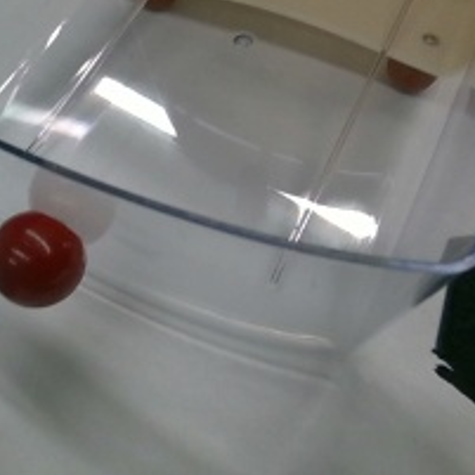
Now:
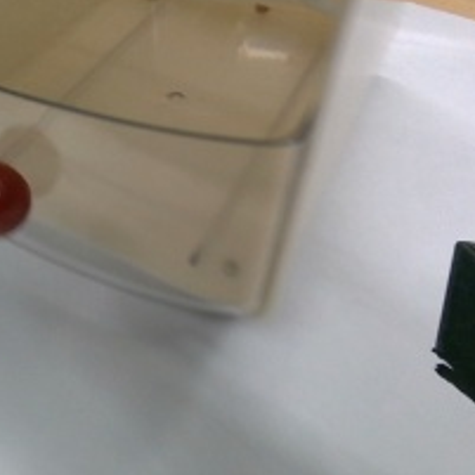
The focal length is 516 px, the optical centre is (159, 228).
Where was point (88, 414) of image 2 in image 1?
[301, 167]
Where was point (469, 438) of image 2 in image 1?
out of view
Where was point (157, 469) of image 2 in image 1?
[380, 207]
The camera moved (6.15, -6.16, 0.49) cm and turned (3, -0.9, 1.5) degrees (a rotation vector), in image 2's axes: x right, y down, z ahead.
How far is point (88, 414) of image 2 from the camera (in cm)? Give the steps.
Same point in image 1: (301, 167)
Lens distortion: small
Corrected for the turn = (301, 167) rotated by (-3, 0.9, -1.5) degrees = (308, 190)
Shift in y = 190 - 414 = -224 px
Pixels from centre = 190 - 228 = -38 px
Depth = (focal length × move down - pixels from centre × move ahead) / shift = (516 × (-6.16) - (-38) × 0.49) / (-224) = (-3178.56 - (-18.62)) / (-224) = -3159.94 / (-224) = 14.1 cm
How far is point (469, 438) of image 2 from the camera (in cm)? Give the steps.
Same point in image 1: out of view, so can't triangulate
Estimated depth ≈ 13.3 cm
